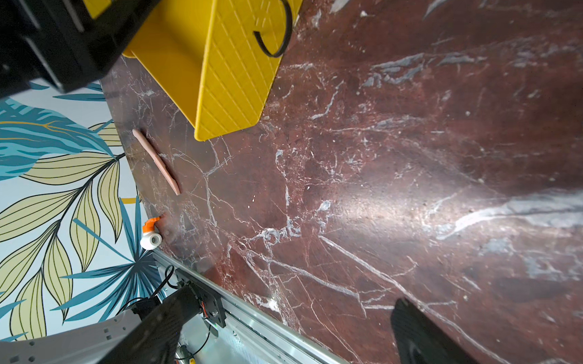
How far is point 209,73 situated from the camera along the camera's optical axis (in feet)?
0.482

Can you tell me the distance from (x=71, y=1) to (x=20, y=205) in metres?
0.706

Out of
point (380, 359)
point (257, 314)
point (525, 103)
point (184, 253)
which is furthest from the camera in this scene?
point (184, 253)

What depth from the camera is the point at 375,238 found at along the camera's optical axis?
0.599ft

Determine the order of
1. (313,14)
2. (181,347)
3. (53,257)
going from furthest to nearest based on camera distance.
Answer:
(181,347)
(53,257)
(313,14)

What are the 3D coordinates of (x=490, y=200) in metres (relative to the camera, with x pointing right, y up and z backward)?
(0.109, -0.009, -0.129)

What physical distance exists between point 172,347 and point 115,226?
2.381 ft

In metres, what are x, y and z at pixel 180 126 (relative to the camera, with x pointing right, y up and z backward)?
(-0.168, 0.078, -0.339)

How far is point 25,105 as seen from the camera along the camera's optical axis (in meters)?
0.513

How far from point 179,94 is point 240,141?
0.075 metres

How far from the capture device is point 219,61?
0.482ft

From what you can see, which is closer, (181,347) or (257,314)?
(257,314)

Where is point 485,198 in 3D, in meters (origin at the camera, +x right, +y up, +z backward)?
(0.107, -0.009, -0.130)

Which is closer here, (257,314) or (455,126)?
(455,126)

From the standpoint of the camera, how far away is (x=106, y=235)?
0.630 m

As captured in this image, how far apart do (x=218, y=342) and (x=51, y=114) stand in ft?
2.151

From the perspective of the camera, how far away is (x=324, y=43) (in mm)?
161

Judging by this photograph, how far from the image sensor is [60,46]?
0.253 ft

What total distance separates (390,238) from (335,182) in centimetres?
5.7

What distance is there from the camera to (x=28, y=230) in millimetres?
520

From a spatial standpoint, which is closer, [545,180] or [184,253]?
[545,180]

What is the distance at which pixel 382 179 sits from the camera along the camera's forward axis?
164 mm

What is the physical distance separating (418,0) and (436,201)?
0.106m
